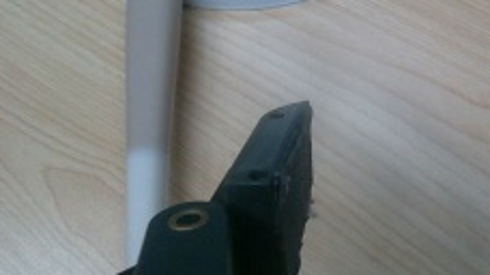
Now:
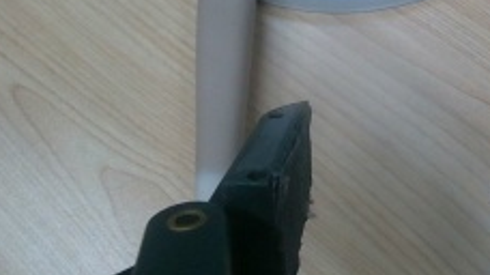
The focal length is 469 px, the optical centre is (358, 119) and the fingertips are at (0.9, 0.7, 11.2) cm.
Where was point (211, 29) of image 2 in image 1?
[139, 35]
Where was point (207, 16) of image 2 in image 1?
[135, 24]
